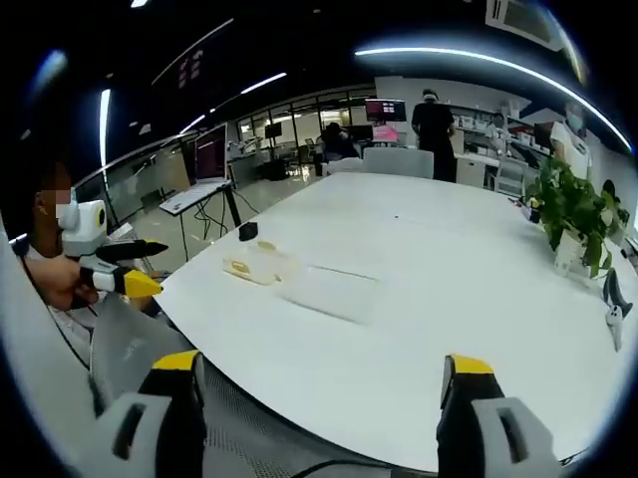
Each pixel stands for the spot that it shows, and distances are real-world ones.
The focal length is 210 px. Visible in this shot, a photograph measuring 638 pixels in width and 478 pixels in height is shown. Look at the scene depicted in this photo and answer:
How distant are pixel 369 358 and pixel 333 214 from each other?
0.507 meters

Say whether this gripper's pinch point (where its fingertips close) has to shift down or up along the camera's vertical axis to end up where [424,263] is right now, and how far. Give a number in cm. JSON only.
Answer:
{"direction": "up", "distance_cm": 3.3}

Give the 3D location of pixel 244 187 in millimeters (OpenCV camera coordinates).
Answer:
(-1760, -1525, 4517)

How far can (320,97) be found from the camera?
411.7 cm

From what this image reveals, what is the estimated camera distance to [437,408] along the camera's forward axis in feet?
0.564

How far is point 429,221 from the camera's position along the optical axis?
0.572 meters

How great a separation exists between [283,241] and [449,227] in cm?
48.1

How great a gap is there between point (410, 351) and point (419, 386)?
5.8cm

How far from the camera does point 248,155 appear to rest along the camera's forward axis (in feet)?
14.969

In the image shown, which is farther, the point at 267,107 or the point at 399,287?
the point at 267,107

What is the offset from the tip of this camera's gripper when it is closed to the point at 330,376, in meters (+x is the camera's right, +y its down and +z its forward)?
(0.002, 0.108, 0.114)

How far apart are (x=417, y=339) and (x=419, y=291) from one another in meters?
0.105

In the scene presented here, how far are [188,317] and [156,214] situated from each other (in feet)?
16.947

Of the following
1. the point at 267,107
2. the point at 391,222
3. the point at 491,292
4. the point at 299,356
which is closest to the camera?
the point at 299,356

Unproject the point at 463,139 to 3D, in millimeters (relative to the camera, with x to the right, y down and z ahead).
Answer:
(1910, -1515, 2021)

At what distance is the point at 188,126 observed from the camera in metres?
4.337

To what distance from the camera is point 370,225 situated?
58.8cm

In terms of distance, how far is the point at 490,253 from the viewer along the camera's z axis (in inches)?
15.72

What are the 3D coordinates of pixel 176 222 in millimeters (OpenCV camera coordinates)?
(-2597, -552, 3144)

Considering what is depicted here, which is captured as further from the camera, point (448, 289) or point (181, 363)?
point (448, 289)

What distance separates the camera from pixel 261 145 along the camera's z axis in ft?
15.852

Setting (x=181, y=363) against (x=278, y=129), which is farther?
(x=278, y=129)

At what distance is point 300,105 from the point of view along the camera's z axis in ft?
14.287

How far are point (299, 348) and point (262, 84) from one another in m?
5.593

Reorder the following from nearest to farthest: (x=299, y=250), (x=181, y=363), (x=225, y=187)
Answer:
(x=181, y=363) → (x=299, y=250) → (x=225, y=187)

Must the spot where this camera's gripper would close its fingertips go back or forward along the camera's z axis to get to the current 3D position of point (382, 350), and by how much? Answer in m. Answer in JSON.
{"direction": "forward", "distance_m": 0.138}

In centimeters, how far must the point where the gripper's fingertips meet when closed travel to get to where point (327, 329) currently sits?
19.4
